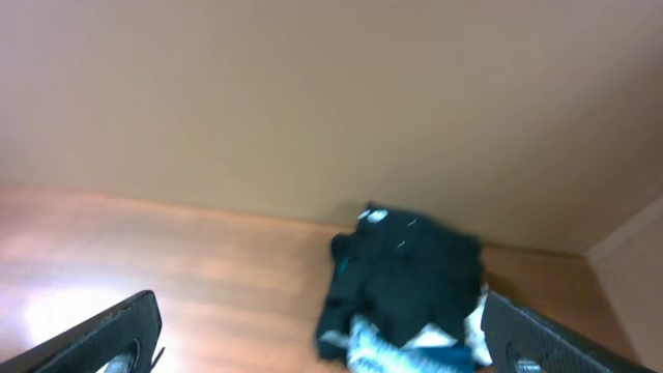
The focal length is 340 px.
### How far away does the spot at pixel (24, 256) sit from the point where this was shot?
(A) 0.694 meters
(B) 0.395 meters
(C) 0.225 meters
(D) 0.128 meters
A

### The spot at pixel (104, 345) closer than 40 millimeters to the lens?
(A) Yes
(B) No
B

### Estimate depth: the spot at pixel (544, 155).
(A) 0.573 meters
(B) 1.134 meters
A

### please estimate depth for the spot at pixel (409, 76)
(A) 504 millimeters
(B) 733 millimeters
A

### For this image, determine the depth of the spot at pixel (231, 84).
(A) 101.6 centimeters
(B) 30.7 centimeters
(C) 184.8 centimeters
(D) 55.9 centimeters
D

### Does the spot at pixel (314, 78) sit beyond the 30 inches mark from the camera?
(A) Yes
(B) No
B

